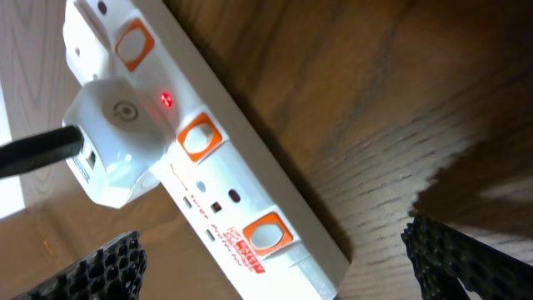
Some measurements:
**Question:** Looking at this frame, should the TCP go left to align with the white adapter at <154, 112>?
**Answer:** Yes.

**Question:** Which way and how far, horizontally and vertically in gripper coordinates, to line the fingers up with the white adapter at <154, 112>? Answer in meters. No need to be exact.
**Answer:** Left: 0.05 m, up: 0.04 m.

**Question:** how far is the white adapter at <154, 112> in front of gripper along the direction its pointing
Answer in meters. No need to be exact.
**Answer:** Approximately 0.04 m.

